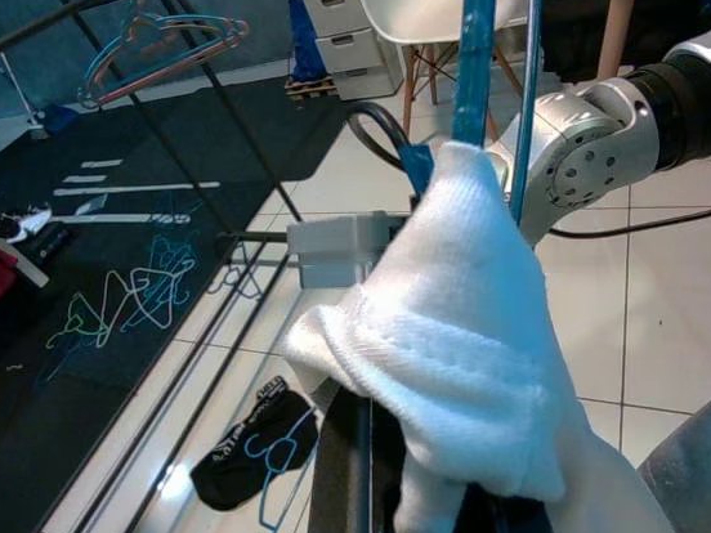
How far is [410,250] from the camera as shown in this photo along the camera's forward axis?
0.225ft

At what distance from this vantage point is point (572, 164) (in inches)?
10.91

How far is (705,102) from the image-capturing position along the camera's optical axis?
0.262 m

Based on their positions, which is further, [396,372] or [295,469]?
[295,469]

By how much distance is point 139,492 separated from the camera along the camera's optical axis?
1135mm

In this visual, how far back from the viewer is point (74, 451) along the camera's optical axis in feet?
4.084

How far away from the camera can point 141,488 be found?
44.95 inches

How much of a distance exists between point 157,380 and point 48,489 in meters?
0.321

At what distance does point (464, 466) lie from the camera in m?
0.061

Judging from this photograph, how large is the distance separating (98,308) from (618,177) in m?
1.628

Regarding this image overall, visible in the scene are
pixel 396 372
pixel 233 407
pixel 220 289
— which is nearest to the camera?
pixel 396 372

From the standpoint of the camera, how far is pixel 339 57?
1802 millimetres

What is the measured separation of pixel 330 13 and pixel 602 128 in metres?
1.622

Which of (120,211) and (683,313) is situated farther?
(120,211)

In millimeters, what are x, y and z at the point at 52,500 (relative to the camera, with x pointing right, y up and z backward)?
(-671, -518, -1174)

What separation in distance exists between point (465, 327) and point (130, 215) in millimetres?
2073

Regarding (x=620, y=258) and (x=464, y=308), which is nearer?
(x=464, y=308)

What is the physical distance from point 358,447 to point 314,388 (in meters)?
0.011

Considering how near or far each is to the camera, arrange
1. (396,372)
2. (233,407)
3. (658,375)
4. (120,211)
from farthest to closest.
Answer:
(120,211) → (233,407) → (658,375) → (396,372)

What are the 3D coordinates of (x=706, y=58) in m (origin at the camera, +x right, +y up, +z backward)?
(0.188, 0.111, -0.265)

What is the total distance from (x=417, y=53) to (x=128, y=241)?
46.08 inches

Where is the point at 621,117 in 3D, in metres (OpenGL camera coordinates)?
(0.145, 0.081, -0.274)

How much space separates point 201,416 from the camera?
4.044ft
